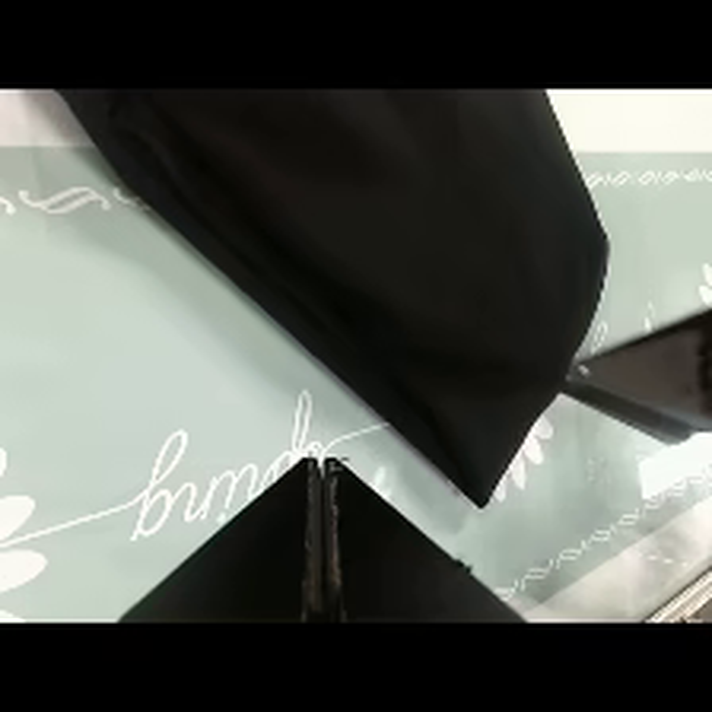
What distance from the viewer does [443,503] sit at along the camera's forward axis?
40.0 cm

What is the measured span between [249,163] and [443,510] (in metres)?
0.203

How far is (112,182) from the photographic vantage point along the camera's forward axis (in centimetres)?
28.8

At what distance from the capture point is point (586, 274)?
46.8cm

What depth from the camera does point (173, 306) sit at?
0.993 feet

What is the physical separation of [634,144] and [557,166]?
0.379ft

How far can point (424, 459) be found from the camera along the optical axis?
39.3cm

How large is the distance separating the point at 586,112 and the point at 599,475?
23.5 cm

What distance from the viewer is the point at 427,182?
38.1 centimetres

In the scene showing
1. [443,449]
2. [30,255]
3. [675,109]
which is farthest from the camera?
[675,109]

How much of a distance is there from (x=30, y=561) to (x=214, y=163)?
165 mm

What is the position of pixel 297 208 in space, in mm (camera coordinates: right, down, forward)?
(-15, -69, 329)

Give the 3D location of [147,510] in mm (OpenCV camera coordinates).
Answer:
(-71, 54, 294)

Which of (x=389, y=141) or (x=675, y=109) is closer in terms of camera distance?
(x=389, y=141)

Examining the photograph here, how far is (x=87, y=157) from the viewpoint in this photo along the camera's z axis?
282mm

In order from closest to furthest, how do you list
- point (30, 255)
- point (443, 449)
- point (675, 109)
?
point (30, 255) → point (443, 449) → point (675, 109)

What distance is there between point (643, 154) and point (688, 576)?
0.315m

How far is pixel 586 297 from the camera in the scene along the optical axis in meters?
0.473

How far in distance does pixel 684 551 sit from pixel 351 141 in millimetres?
417

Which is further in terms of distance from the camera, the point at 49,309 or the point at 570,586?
the point at 570,586

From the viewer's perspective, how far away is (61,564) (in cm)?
27.2

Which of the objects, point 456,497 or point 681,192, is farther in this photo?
point 681,192

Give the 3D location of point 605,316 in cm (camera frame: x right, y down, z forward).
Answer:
(18.0, -3.5, 50.4)
